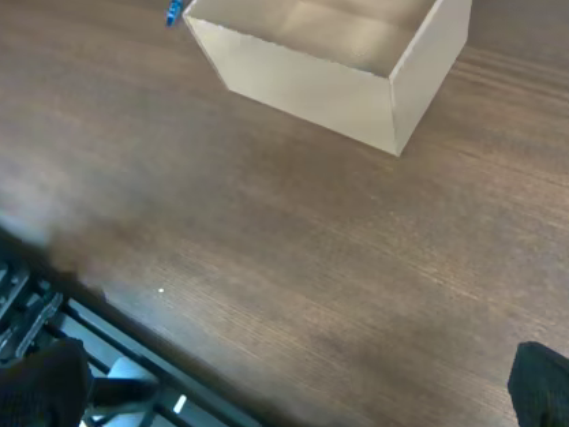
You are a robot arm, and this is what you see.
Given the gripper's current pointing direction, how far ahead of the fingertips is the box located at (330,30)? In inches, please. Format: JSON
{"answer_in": 16.2}
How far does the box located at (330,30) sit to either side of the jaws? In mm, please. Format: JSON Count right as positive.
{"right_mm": 27}
